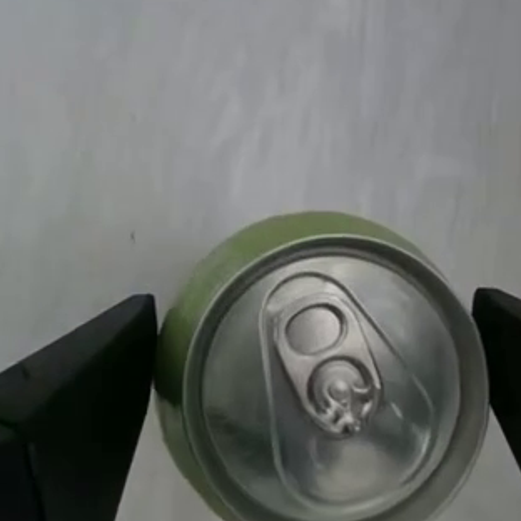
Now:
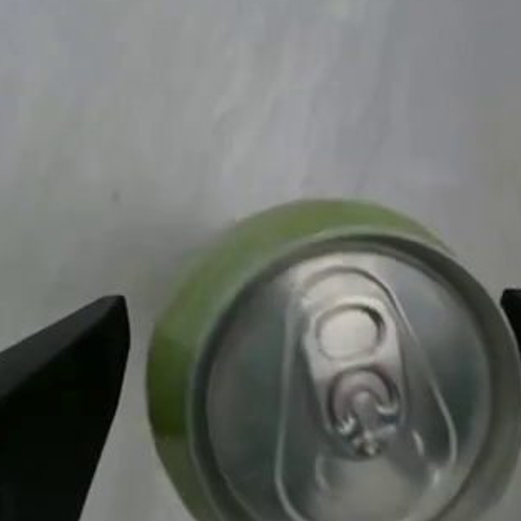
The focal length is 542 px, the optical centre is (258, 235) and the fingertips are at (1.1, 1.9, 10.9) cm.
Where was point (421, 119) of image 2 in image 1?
[415, 120]
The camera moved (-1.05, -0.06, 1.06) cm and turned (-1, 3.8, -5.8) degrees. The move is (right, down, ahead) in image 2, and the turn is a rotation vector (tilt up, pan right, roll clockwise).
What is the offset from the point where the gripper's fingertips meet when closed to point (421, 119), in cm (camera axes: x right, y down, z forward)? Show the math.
In image 1: (415, 120)
Lens distortion: small
Corrected for the turn = (415, 120) rotated by (1, -3.8, 5.8) degrees = (388, 127)
Shift in x = 388 - 421 = -33 px
Pixels from centre = 388 - 258 = 130 px
Depth = (focal length * move right - pixels from centre * move ahead) / shift = (542 * (-1.05) - 130 * 1.06) / (-33) = (-569.1 - 137.8) / (-33) = -706.9 / (-33) = 21.4 cm
Right of the camera = (x - centre x) * depth / focal length = (421 - 258) * 21.4 / 542 = 6.4 cm
Down from the camera = (y - centre y) * depth / focal length = (119 - 235) * 21.4 / 542 = -4.6 cm
From the fingertips = (right, down, depth) - fingertips = (6.4, -4.6, 21.4) - (1.1, 1.9, 10.9) = (5.3, -6.5, 10.5) cm
Would closing now pinch that exact spot? no
